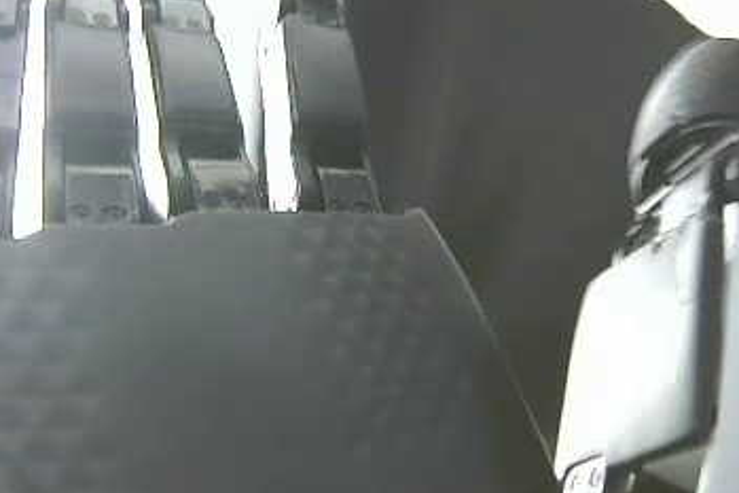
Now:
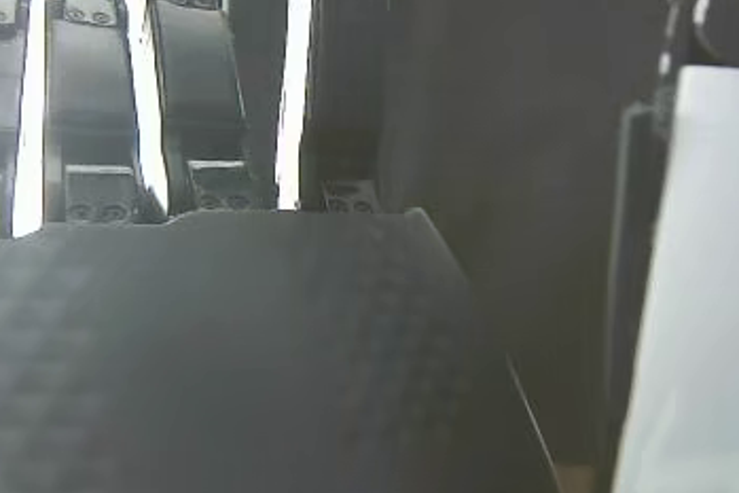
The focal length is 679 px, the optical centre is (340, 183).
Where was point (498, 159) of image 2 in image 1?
[526, 134]
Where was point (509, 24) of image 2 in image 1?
out of view
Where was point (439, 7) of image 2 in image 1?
out of view
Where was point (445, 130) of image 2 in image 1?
[473, 104]
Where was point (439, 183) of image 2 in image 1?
[465, 157]
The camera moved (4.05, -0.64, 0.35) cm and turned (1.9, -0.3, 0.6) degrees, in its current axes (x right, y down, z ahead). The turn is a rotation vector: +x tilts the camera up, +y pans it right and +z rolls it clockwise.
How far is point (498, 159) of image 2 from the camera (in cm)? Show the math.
In image 1: (526, 134)
Lens distortion: small
Without the rotation = (526, 134) rotated by (-1.9, 0.3, -0.6) degrees = (529, 155)
Disparity in x = 529 - 498 = 31 px
Pixels from centre = 529 - 340 = 189 px
Depth = (focal length × move right - pixels from centre × move ahead) / disparity = (679 × 4.05 - 189 × 0.35) / 31 = (2749.95 - 66.15) / 31 = 2683.8 / 31 = 86.6 cm
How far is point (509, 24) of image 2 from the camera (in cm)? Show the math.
In image 1: out of view, so can't triangulate
Depth ≈ 81.0 cm
